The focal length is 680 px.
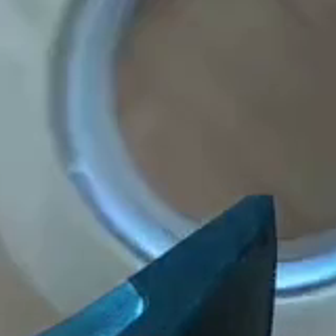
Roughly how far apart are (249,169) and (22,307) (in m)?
0.07

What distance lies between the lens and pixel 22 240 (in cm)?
14.1

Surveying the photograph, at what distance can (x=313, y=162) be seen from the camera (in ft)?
0.55

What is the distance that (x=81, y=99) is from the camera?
0.463 feet

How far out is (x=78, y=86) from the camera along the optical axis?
0.459 ft

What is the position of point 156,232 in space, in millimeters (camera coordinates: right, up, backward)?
(-1, -13, -144)

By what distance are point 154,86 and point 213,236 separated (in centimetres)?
8.6

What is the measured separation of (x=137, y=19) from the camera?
0.553 ft

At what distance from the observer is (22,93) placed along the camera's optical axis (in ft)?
0.45

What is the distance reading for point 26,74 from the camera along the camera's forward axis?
13.6 cm

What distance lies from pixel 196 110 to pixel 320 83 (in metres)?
0.03

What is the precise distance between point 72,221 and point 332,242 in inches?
2.55

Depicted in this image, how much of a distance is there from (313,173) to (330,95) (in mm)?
20

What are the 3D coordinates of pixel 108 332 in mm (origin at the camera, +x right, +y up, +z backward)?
(-5, -15, -68)

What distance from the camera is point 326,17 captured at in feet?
0.53

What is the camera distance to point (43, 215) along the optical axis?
140 millimetres

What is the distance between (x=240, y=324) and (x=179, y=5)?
0.332 feet

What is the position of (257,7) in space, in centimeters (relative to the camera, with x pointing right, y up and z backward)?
(2.1, 3.9, -16.4)
